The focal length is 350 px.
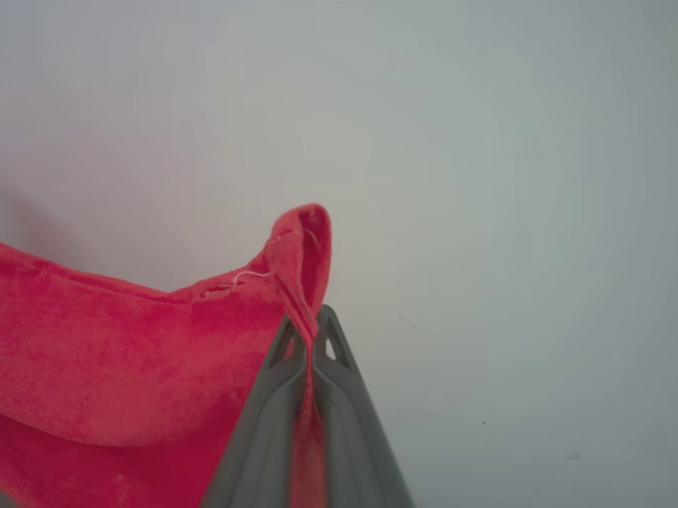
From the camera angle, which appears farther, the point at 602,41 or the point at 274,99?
the point at 274,99

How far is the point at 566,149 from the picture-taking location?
0.185 metres

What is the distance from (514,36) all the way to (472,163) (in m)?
0.058

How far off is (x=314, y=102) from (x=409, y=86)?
51 millimetres

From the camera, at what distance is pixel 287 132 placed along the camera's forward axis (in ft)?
0.710

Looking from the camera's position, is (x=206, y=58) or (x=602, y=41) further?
(x=206, y=58)

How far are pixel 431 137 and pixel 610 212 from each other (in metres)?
0.101

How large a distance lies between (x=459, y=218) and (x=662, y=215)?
9.7 centimetres

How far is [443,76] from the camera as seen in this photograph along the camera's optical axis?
184mm

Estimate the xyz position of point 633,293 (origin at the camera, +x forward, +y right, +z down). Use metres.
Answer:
(0.207, 0.167, 0.023)

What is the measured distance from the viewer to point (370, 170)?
210 mm

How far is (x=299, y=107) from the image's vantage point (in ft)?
0.674

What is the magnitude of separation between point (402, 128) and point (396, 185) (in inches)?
1.21

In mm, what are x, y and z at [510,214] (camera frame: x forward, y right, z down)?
(203, 94, -22)

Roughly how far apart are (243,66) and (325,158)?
7.0 centimetres

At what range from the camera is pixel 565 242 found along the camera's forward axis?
203 mm

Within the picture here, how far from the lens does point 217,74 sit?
0.686ft

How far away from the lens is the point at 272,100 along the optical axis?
20.8 cm

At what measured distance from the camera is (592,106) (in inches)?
6.90

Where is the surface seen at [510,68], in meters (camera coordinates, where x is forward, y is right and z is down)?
(0.176, 0.081, -0.088)
